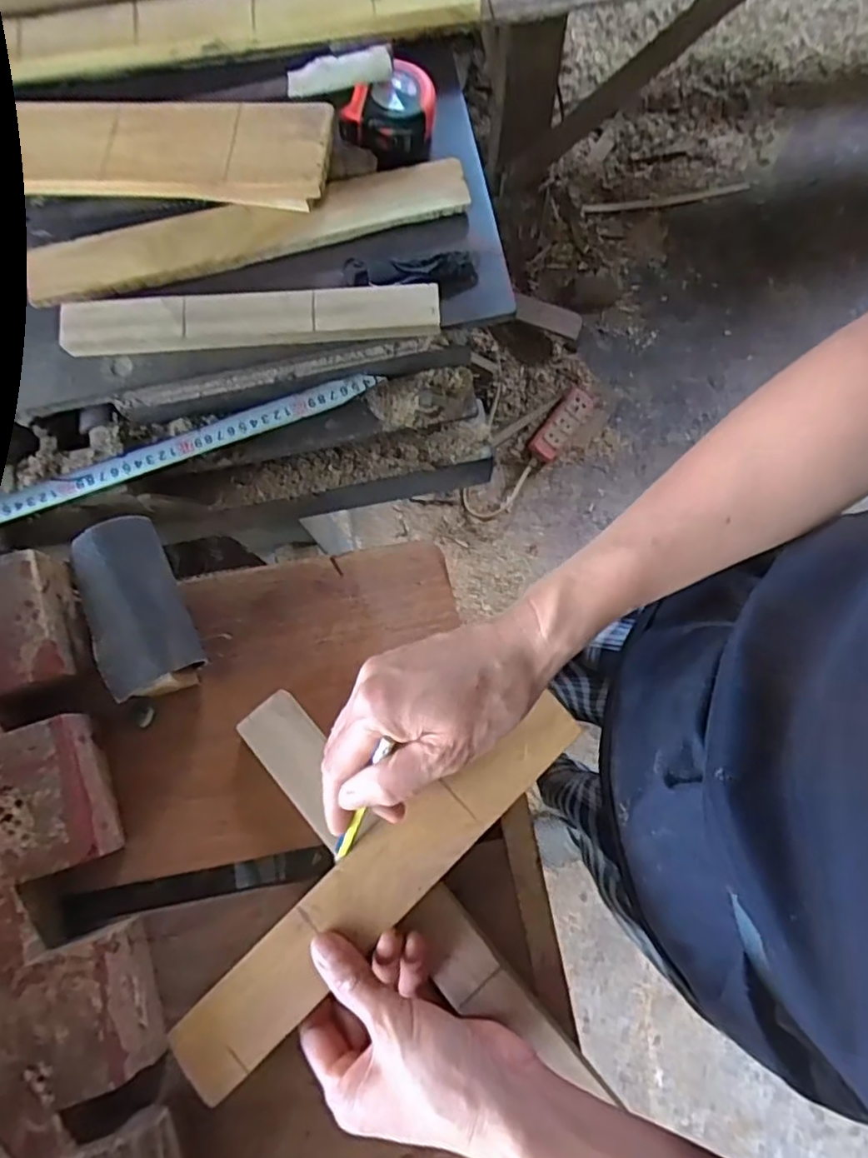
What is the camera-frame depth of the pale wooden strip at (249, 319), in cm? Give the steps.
Edge pixels: (59, 331), (439, 308)
Real span across the view ≈ 29.9 cm
Apparent span = √((439 − 59)² + (331 − 308)²) = 381 px
Focal length ≈ 660 px
Depth = focal length × real span ÷ apparent span = 660 × 29.9 ÷ 381 = 51.8 cm
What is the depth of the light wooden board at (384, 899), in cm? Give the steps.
Edge pixels: (551, 705), (185, 1077)
Real span across the view ≈ 28.5 cm
Apparent span = √((551 − 185)² + (1077 − 705)²) = 522 px
Depth = focal length × real span ÷ apparent span = 660 × 28.5 ÷ 522 = 36.0 cm
